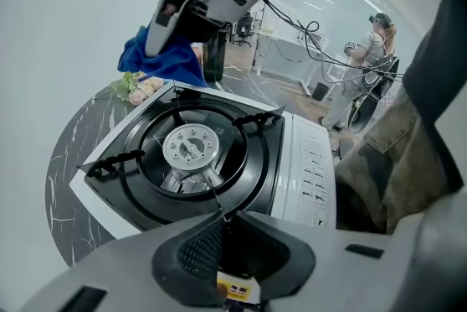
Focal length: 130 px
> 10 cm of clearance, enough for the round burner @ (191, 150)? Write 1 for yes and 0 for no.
1
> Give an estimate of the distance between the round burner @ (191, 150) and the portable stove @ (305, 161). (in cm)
I get 14.3 cm.
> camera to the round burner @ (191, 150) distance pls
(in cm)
Roughly 15.0 cm.
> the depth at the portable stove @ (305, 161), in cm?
Around 14.6 cm.
